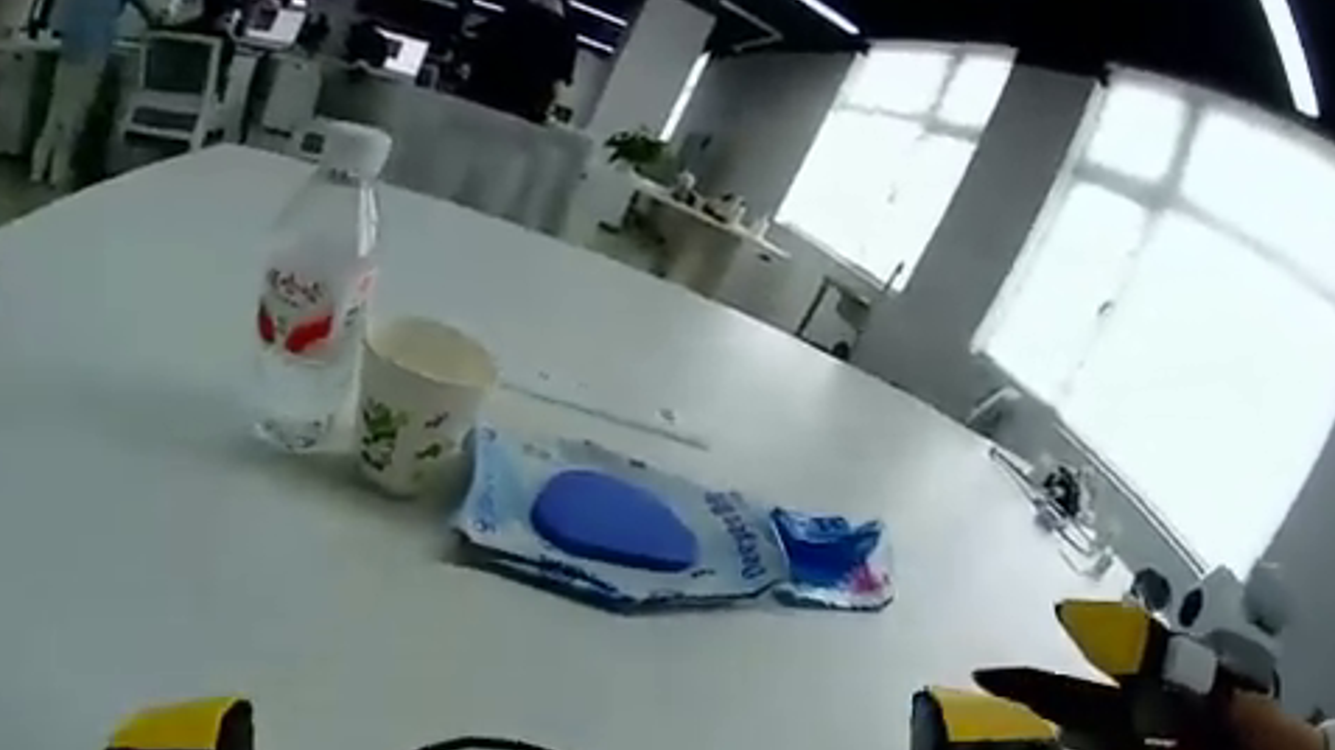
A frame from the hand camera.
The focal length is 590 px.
If the photo were rotated 360 degrees, which side would the paper cup end up on, right or left?
Options: right | left
left
Is the pixel column number of the paper cup lower than that of the image's centre column?
Options: yes | no
yes
If depth keying removed only the more distant of the paper cup and the smaller blue-and-pink packet near x=832, y=552, would the smaller blue-and-pink packet near x=832, y=552 stay in the picture?
Options: no | yes
no
For a vector drawn from the blue packet near x=619, y=521 to the smaller blue-and-pink packet near x=832, y=552 in image coordinates, does its horizontal component point right or left?
Options: right | left
right
If the two were slid sideways, each keeping its distance from the camera, until they overlapped in the picture, which of the paper cup or the thin white strip would be on top?
Options: the thin white strip | the paper cup
the paper cup
If this photo were printed on thin paper and held up to a light, would the thin white strip look to the left or right of the smaller blue-and-pink packet near x=832, y=552 when seen from the front?
Options: right | left
left
